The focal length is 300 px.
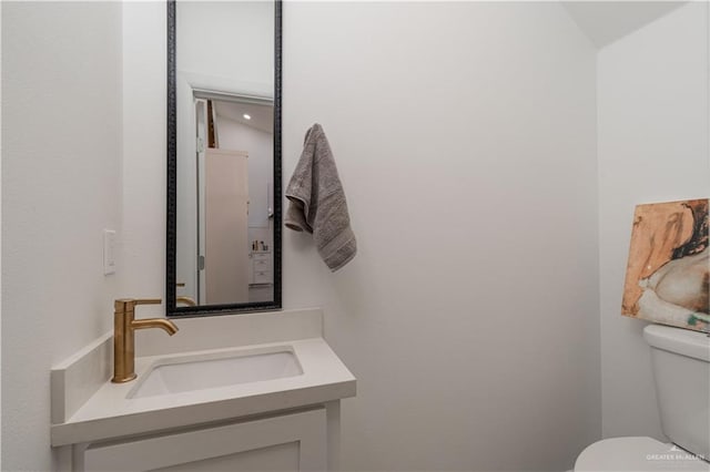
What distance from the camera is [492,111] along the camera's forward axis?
138cm

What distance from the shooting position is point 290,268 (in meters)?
1.09

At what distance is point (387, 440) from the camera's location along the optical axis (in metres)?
1.20

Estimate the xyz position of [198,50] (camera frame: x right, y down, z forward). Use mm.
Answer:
(-518, -613, 1004)

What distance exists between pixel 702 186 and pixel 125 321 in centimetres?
208

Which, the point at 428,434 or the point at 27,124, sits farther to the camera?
the point at 428,434

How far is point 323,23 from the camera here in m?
1.15

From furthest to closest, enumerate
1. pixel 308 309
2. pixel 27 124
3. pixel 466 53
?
pixel 466 53 > pixel 308 309 > pixel 27 124

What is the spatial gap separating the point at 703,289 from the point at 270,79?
1.77 meters

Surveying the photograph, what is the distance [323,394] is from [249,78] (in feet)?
3.37

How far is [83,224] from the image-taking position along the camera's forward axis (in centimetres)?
71

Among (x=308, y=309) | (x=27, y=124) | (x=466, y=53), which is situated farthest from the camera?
(x=466, y=53)

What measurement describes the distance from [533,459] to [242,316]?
4.91 ft

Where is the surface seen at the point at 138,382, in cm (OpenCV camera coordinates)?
(-56, 38, 78)

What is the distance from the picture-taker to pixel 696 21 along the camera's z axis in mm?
1241

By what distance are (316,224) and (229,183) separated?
0.33 meters

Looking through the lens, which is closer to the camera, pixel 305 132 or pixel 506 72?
pixel 305 132

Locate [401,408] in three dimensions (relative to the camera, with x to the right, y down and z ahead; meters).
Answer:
(0.18, 0.69, 1.22)

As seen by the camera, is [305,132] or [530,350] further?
[530,350]

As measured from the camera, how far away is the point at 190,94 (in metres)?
0.99

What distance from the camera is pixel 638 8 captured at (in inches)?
53.6

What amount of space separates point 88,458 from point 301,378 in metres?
0.43

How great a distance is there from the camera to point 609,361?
154 centimetres
